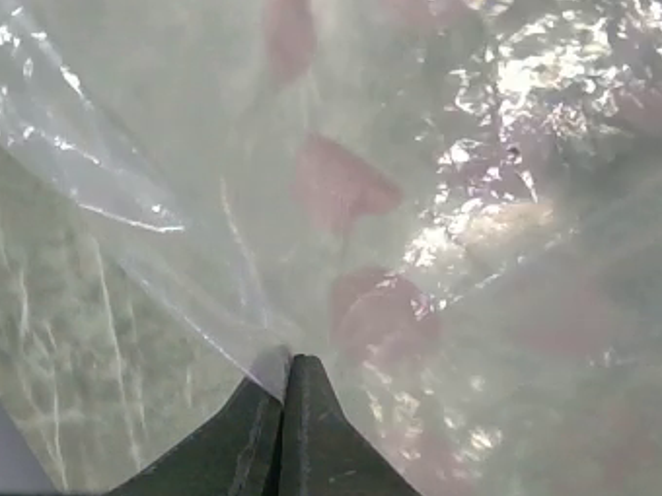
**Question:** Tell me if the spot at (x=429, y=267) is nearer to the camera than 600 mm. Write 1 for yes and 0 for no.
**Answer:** 1

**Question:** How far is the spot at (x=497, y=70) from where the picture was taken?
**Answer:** 25.9 cm

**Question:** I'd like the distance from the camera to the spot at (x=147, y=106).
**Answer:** 30.2 cm

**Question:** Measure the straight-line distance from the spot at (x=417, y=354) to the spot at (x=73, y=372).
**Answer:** 17.3 cm

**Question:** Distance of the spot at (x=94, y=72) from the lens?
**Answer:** 30.3 cm

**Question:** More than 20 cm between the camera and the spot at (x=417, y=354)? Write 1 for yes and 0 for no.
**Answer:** 1

